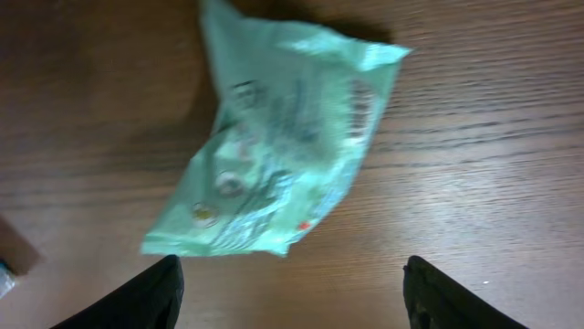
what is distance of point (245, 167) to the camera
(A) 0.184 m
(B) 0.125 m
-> (B) 0.125 m
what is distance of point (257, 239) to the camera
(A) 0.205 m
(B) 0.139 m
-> (B) 0.139 m
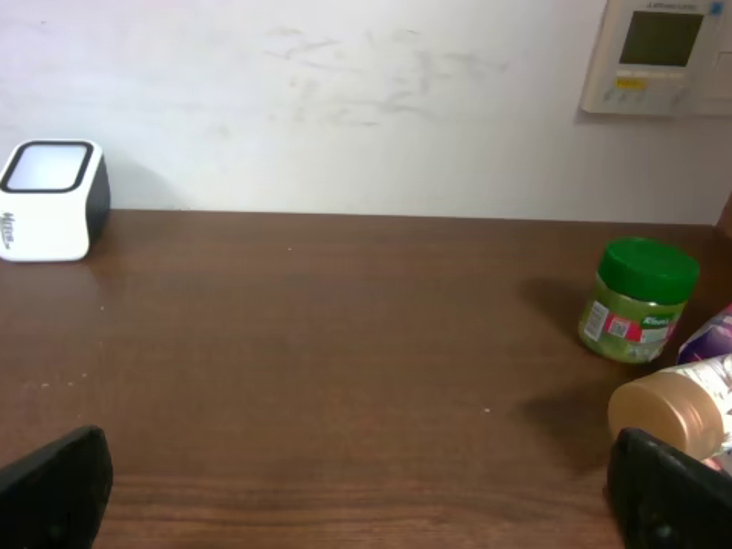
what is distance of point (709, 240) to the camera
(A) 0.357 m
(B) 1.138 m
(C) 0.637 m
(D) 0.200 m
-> (C) 0.637 m
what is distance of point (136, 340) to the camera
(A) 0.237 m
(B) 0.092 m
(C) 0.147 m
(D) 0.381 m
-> (D) 0.381 m
